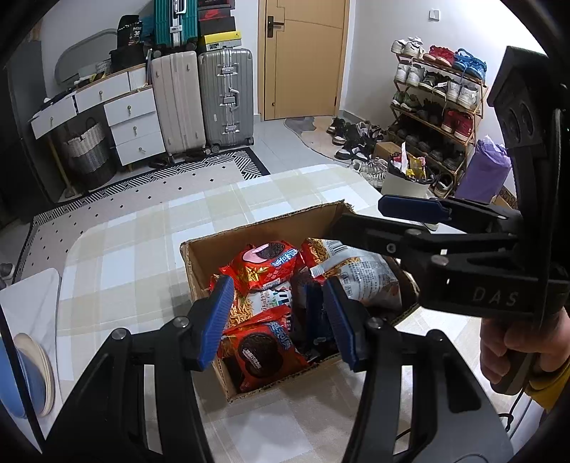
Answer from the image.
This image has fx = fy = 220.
The distance from the camera to point (347, 191) comes out to 1.5 ft.
From the viewpoint of this photo, point (343, 90) is 6.8 ft away.
Judging by eye, point (159, 157) is 4.5 ft from the camera.
Seen from the camera, point (272, 412) lies at a depth of 0.6 ft.
